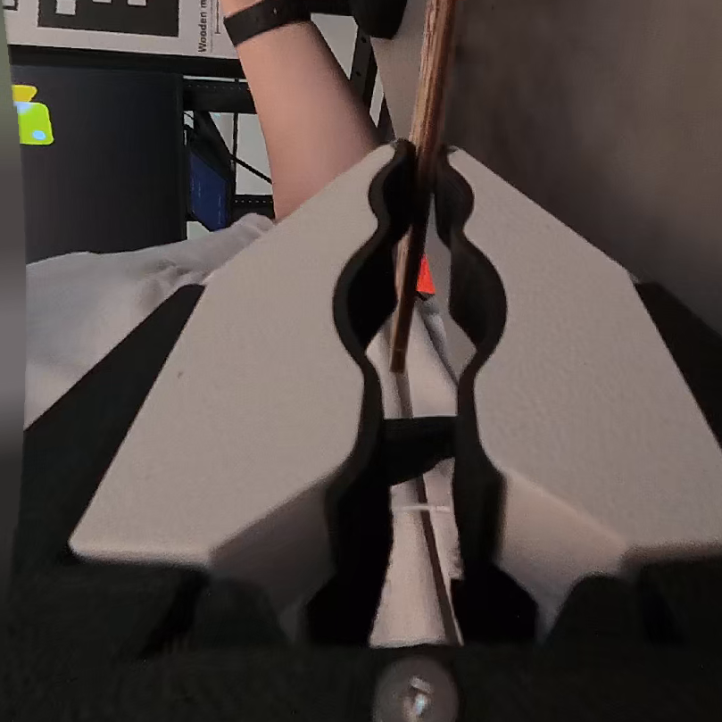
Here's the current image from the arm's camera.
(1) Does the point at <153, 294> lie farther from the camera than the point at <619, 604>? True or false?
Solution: True.
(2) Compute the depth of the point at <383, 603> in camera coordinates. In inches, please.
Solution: ~9.9 inches.
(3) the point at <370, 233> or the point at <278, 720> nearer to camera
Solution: The point at <278, 720>.
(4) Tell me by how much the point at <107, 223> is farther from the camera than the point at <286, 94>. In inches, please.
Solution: ~57.2 inches.
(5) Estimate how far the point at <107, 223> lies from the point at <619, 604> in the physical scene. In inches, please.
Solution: ~80.8 inches.
